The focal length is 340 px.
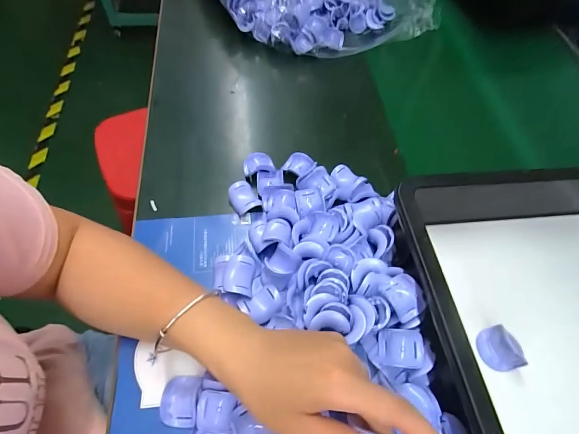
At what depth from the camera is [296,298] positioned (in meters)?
0.33

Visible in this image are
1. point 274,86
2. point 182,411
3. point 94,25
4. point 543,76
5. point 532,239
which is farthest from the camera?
point 94,25

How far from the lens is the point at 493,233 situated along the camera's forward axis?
389 millimetres

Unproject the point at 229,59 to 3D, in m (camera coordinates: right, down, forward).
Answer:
(-0.102, -0.267, 0.577)

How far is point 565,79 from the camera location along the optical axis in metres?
0.64

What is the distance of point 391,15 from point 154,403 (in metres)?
0.64

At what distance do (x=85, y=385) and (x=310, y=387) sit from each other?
278 millimetres

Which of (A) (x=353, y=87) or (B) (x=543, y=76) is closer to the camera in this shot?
(A) (x=353, y=87)

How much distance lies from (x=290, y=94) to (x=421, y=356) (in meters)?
0.46

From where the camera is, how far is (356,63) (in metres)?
0.53

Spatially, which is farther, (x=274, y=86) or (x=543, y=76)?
(x=543, y=76)

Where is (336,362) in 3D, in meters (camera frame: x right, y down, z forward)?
(0.029, 0.090, 0.208)

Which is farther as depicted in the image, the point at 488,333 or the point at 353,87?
the point at 353,87

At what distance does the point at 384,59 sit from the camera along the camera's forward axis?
542 millimetres

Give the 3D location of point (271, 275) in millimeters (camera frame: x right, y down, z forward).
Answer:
(-18, 59, 342)

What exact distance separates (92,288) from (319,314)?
7.76 inches

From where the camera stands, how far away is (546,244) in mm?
392

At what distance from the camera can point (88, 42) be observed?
164.8 cm

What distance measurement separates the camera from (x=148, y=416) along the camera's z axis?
0.28 m

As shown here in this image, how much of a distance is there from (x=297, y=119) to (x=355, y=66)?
14.5 cm

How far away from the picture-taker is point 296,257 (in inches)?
13.27

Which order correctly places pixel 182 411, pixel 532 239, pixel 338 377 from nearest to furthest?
pixel 338 377, pixel 182 411, pixel 532 239

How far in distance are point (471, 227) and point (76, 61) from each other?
1992mm
